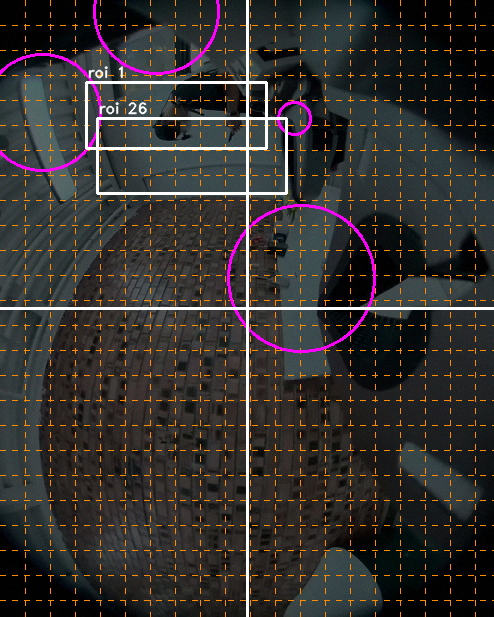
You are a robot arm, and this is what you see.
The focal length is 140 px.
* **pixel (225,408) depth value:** 541 mm
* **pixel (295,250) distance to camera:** 766 mm
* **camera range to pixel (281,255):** 921 mm
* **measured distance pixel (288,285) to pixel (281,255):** 262 mm
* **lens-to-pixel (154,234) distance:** 1100 mm
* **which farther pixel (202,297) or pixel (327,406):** Pixel (202,297)
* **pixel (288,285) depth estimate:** 786 mm
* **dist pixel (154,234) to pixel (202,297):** 889 mm
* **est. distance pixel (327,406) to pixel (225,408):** 466 mm
